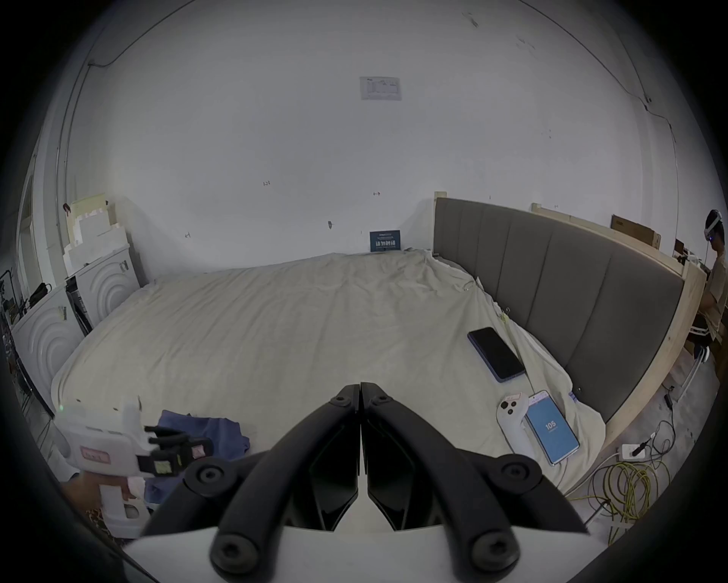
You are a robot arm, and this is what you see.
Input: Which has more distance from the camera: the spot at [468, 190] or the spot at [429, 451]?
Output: the spot at [468, 190]
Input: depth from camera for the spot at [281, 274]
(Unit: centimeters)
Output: 98.1 cm
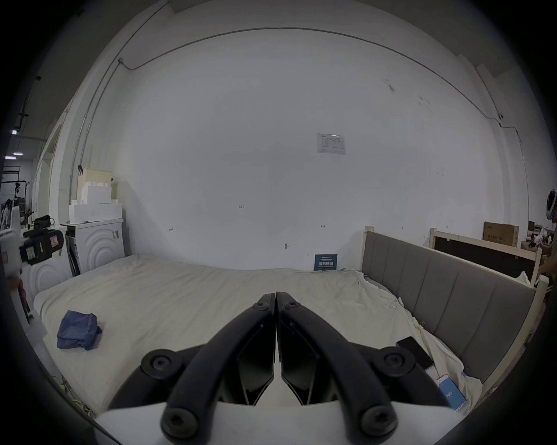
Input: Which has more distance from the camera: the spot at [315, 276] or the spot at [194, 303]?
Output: the spot at [315, 276]
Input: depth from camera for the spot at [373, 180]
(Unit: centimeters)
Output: 114.3 cm
